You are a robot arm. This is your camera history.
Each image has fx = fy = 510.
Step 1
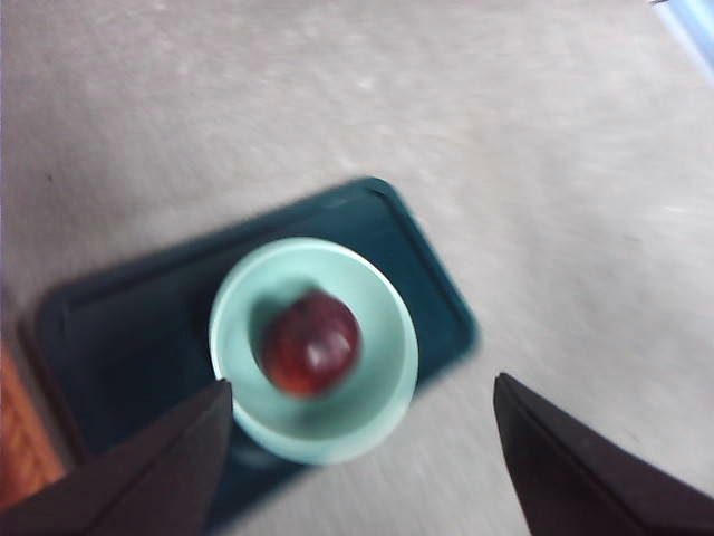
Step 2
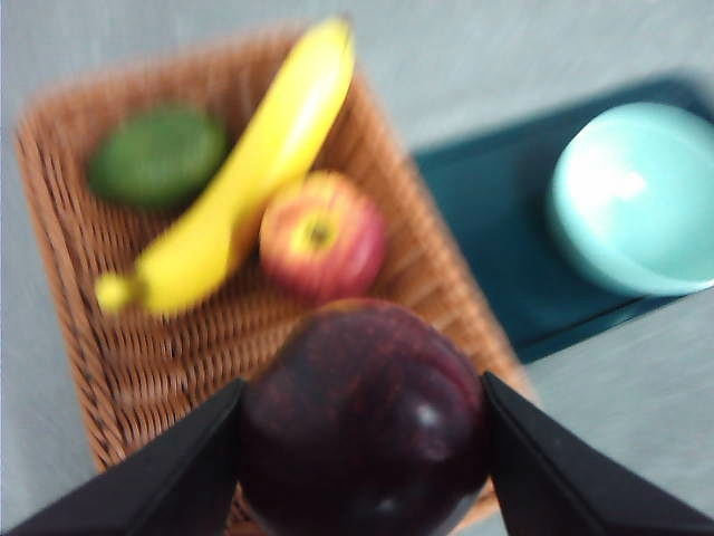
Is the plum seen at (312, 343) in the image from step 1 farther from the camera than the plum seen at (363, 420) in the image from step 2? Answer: yes
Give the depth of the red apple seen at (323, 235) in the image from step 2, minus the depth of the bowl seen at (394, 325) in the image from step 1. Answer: -6.4 centimeters
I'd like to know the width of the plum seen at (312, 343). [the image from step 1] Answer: 6.3 centimeters
